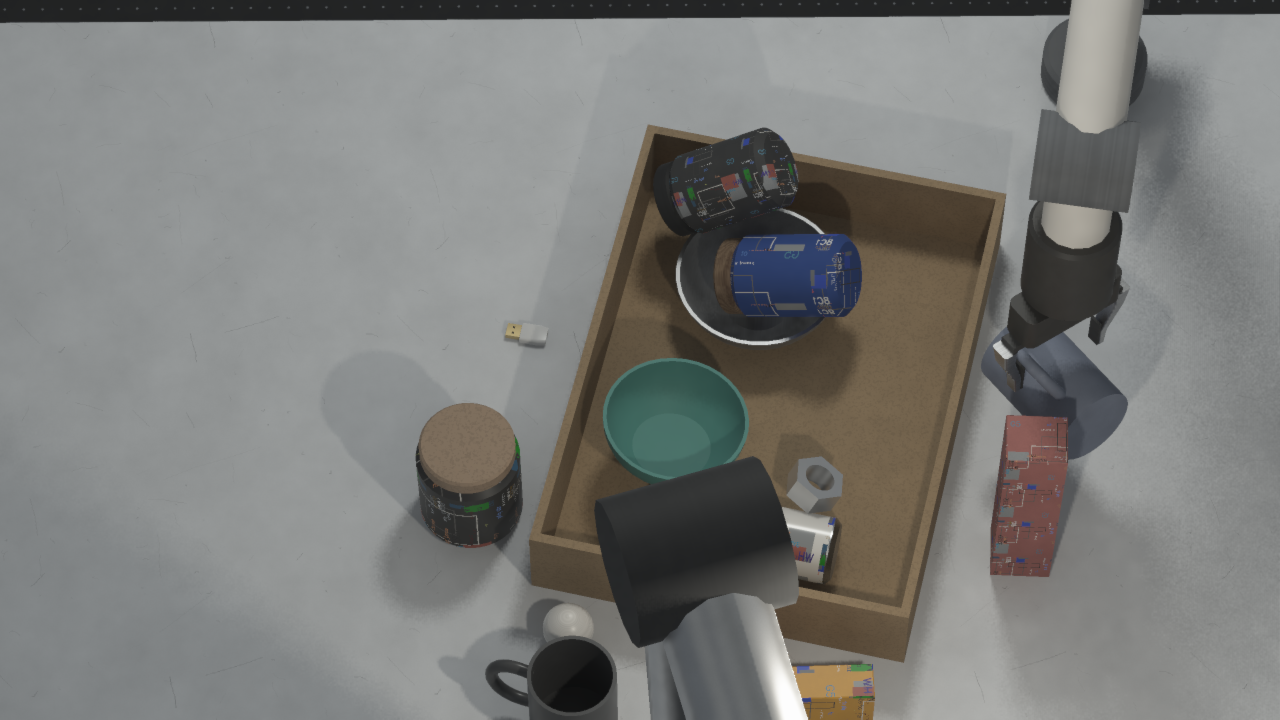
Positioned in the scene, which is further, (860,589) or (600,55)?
(600,55)

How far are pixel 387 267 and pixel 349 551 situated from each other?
10.55 inches

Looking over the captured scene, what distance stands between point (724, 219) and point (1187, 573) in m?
0.465

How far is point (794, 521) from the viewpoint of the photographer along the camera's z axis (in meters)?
3.250

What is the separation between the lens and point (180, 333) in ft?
11.179

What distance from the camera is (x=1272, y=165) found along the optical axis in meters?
3.488

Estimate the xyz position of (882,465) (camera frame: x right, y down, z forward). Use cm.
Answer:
(19.5, 8.5, 333.6)

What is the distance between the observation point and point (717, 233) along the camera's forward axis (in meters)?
3.413

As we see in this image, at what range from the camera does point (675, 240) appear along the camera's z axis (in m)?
3.449

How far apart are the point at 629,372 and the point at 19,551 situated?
19.88 inches

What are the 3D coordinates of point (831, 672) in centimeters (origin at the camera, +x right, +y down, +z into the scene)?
(14.6, 23.8, 316.4)

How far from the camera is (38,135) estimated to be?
11.515 ft

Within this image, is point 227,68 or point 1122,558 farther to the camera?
point 227,68

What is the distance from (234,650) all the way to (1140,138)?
882 mm

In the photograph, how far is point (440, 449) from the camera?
323.3cm

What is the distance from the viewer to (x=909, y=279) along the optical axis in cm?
342.8

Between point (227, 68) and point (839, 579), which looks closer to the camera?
point (839, 579)

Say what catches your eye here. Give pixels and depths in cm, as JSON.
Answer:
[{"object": "box", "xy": [1028, 495], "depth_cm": 317.5}, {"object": "jar", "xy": [788, 275], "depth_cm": 331.3}]
